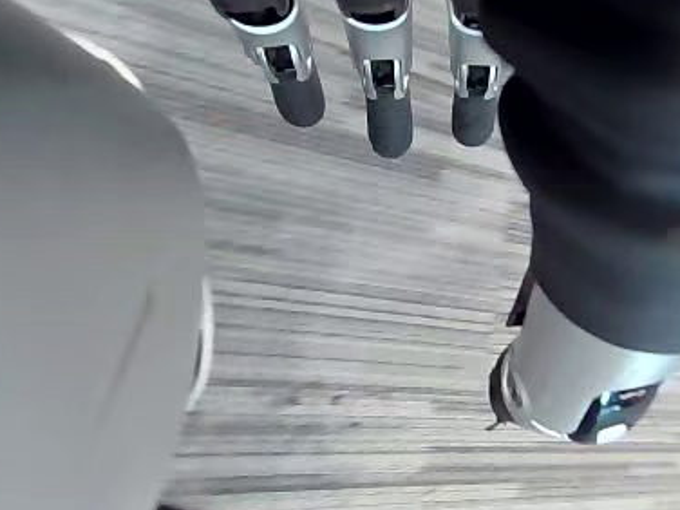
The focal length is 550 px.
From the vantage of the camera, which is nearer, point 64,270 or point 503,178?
point 64,270

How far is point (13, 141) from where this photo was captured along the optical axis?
15.1 centimetres

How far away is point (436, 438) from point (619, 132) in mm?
693

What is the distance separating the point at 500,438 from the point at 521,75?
736mm

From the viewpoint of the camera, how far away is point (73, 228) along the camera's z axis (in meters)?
0.163

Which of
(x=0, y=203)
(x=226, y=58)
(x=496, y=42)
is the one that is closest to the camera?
(x=496, y=42)

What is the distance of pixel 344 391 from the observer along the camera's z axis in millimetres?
672

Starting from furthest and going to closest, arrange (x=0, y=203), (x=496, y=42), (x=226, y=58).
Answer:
(x=226, y=58)
(x=0, y=203)
(x=496, y=42)

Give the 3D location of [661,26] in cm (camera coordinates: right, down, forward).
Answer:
(3.7, -2.6, 5.6)

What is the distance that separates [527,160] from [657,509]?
3.153 ft

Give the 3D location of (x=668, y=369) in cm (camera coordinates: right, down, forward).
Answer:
(8.0, 2.9, 12.4)

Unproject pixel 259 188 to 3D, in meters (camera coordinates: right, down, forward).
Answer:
(-0.085, -0.072, 0.628)

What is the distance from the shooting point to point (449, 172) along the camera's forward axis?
68.8 cm

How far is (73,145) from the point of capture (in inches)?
6.46

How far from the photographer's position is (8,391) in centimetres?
15.0

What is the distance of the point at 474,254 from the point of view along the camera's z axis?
0.705m

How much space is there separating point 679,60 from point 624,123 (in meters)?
0.011

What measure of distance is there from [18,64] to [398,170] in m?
0.538

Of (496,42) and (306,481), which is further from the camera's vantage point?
(306,481)

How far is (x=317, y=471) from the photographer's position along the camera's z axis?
2.195 ft

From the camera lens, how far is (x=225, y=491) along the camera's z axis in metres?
0.641

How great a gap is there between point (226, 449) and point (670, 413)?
0.670m

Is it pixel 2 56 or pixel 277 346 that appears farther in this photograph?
pixel 277 346
